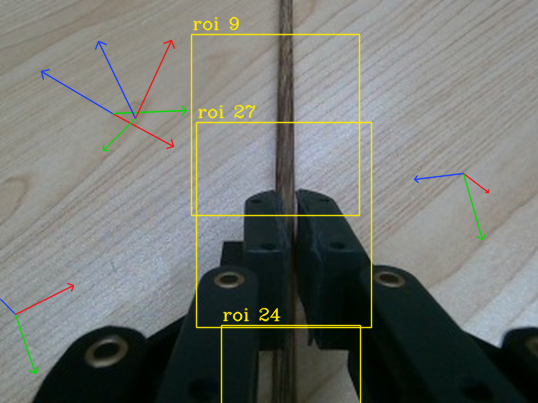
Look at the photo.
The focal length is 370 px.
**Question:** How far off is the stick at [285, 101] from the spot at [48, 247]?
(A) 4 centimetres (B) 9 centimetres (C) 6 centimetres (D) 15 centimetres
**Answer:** (B)

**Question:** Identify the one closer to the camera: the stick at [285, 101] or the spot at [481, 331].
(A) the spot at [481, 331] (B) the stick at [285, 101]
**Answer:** (A)

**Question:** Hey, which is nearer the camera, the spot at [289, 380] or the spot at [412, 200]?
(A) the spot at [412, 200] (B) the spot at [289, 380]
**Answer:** (B)

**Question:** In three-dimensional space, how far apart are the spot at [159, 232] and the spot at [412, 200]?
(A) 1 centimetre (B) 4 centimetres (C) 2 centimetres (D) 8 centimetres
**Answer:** (D)

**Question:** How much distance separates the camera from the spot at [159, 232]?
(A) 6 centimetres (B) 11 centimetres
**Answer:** (B)

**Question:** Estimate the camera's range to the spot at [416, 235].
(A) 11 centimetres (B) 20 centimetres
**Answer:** (A)

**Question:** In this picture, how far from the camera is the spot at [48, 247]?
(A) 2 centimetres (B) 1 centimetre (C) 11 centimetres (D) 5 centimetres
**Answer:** (C)

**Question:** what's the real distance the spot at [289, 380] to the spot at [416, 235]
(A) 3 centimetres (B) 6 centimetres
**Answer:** (B)

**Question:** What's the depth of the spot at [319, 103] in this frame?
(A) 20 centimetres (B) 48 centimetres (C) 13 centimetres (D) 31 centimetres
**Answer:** (C)

